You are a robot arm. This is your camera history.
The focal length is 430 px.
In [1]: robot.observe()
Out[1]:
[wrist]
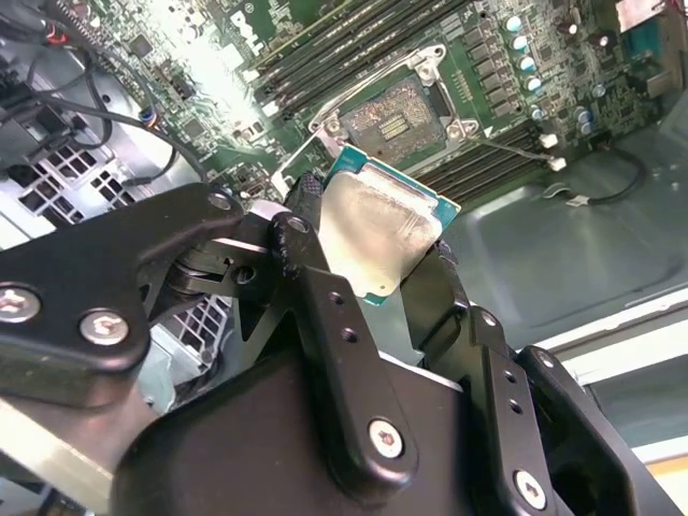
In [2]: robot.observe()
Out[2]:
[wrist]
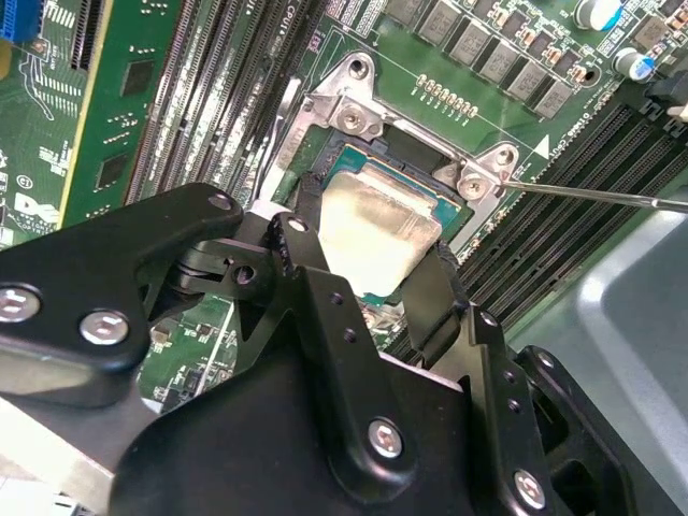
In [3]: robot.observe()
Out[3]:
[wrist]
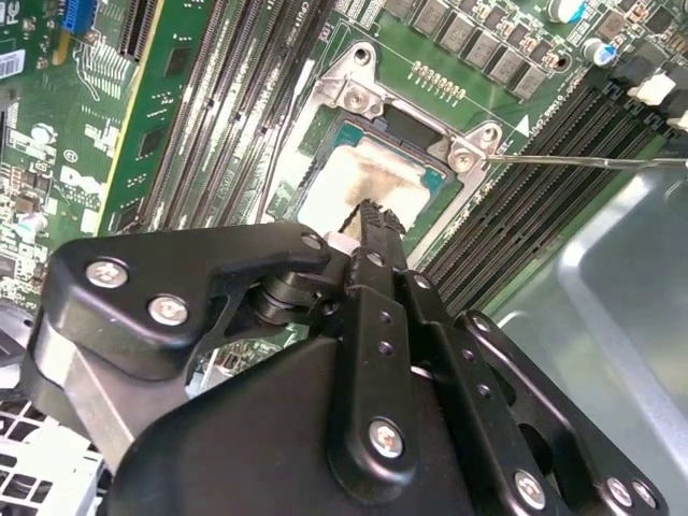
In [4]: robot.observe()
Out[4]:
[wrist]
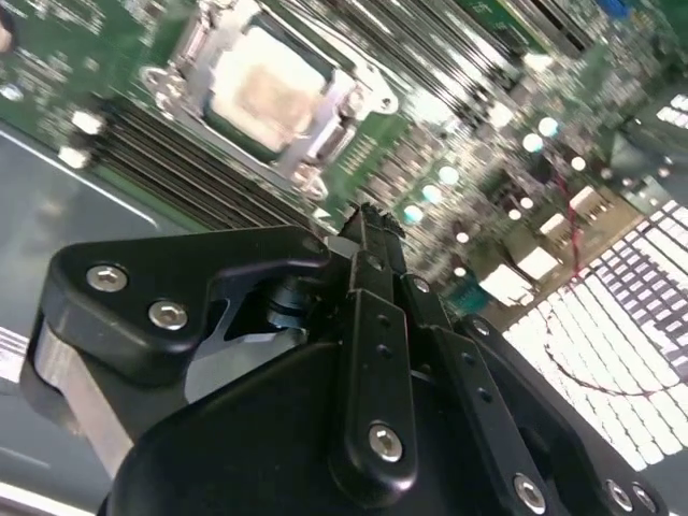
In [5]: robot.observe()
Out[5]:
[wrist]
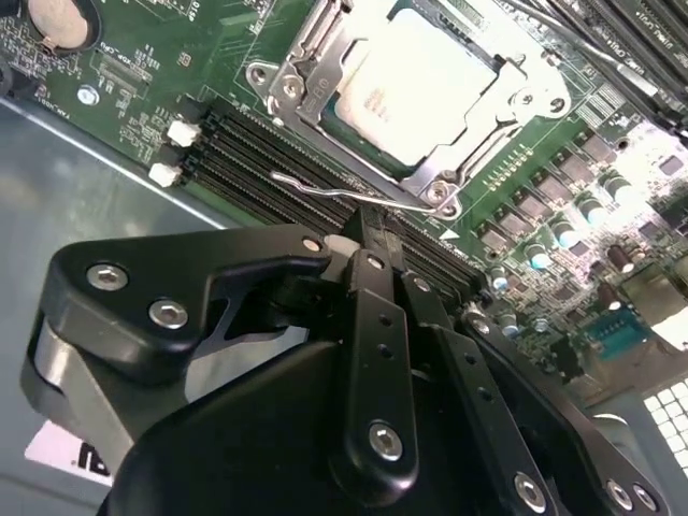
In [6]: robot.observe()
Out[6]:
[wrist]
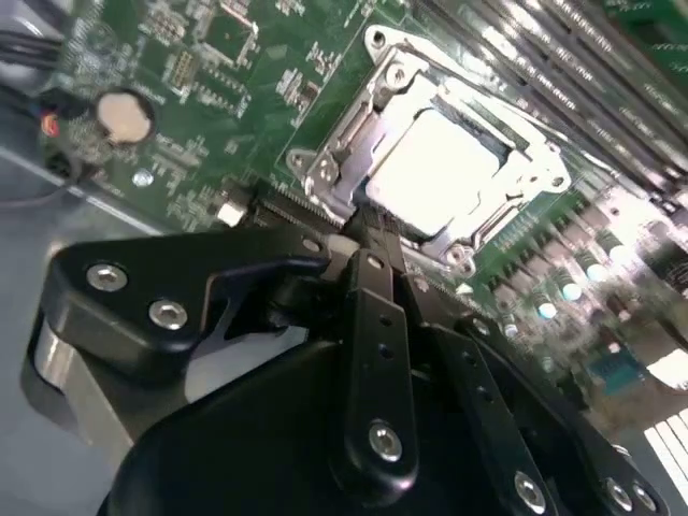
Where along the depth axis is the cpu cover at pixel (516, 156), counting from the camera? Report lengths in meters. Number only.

0.166

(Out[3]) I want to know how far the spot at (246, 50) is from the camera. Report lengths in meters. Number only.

0.143

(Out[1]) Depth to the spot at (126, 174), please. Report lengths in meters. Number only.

0.335

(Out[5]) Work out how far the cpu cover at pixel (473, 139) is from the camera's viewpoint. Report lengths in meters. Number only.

0.158

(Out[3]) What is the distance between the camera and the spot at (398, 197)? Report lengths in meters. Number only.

0.168

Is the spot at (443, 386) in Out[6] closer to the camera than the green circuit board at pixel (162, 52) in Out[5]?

Yes.

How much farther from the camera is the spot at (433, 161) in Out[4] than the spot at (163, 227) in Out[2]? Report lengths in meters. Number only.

0.126

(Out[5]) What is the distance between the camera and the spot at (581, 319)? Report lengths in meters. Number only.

0.211

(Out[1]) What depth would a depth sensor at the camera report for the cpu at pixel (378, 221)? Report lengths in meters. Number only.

0.140

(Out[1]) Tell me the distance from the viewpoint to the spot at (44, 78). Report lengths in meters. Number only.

0.283

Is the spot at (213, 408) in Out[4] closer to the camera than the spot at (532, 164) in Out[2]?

Yes.

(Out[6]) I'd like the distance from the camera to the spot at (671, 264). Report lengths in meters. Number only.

0.195

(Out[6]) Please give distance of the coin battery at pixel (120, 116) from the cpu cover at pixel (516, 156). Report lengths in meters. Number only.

0.156

